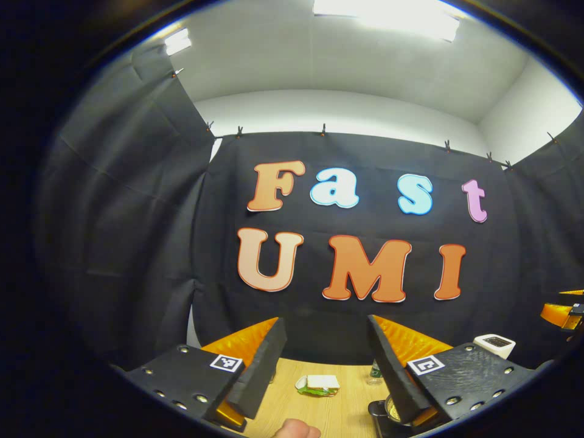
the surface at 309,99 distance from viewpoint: 177.3 centimeters
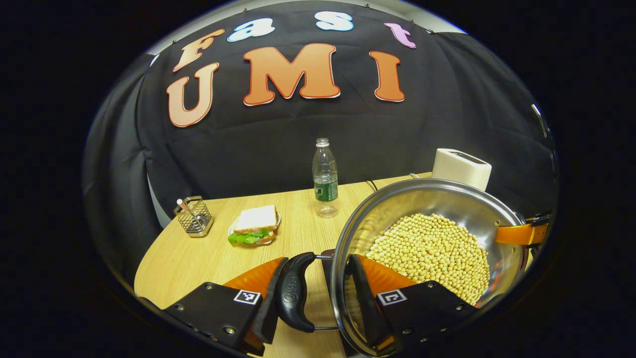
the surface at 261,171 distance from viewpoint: 61.8 centimeters
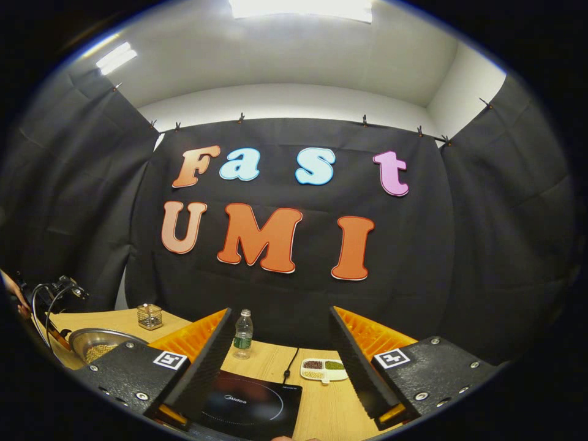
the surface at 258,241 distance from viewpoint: 75.9 centimeters
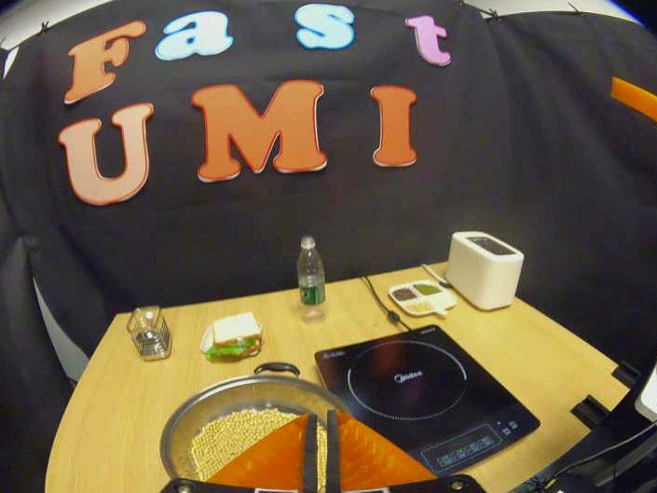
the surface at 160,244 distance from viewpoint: 73.5 centimeters
